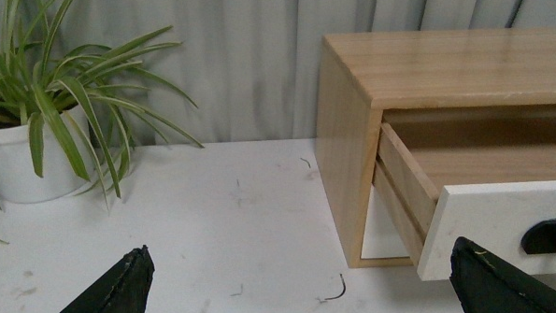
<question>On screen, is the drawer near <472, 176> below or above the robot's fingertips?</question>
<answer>above</answer>
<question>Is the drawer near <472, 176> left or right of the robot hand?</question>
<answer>right</answer>
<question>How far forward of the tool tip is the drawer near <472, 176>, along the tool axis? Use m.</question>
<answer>0.222</answer>
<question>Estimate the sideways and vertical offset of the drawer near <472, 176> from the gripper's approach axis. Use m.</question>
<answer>0.197 right / 0.118 down</answer>
